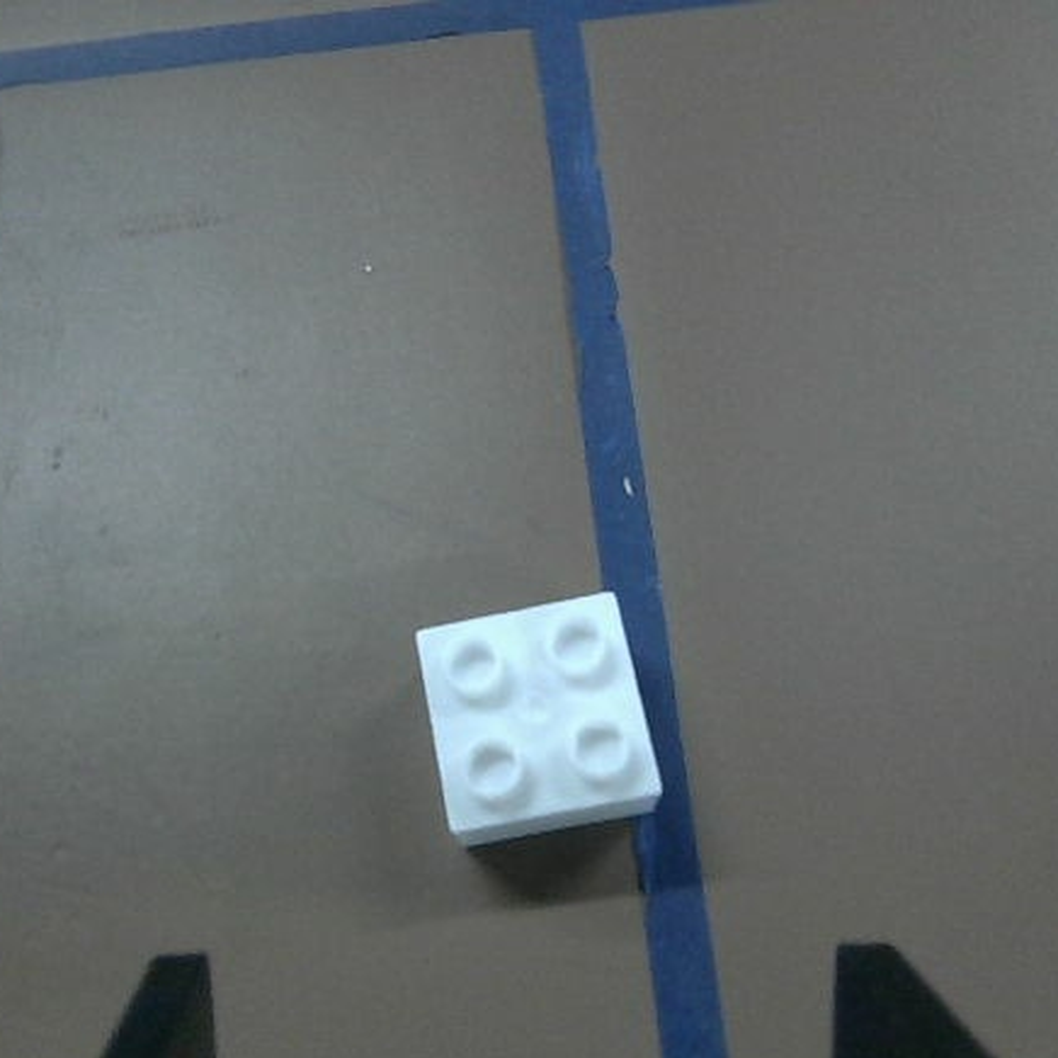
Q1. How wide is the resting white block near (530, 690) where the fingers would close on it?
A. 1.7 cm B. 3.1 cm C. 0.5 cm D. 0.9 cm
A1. B

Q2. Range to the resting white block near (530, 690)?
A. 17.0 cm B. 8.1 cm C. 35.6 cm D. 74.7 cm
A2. A

